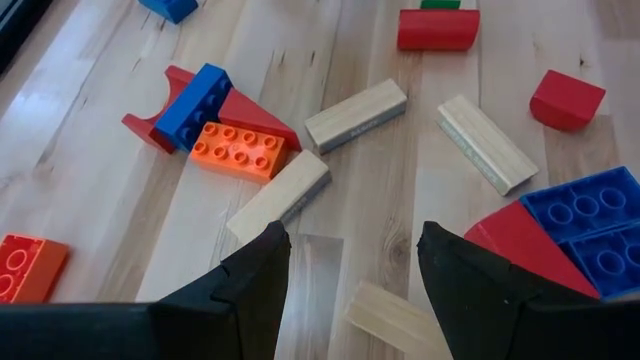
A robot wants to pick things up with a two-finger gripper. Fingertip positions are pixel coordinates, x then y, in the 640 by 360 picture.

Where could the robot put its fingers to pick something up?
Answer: [[189, 178], [268, 107]]

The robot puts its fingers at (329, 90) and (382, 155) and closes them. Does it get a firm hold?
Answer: Yes

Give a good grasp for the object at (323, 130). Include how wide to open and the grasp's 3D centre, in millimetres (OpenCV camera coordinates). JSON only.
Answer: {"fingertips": [[340, 99], [372, 143]], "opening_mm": 48, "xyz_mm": [25, -48, 249]}

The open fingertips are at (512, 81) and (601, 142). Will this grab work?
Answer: Yes

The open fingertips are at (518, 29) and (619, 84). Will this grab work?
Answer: No

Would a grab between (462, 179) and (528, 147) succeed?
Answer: Yes

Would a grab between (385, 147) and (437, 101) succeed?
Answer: No

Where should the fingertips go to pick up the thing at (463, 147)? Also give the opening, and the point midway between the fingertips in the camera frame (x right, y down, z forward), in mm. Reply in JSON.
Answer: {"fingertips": [[453, 161], [505, 131]], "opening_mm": 46, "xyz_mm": [111, -26, 228]}

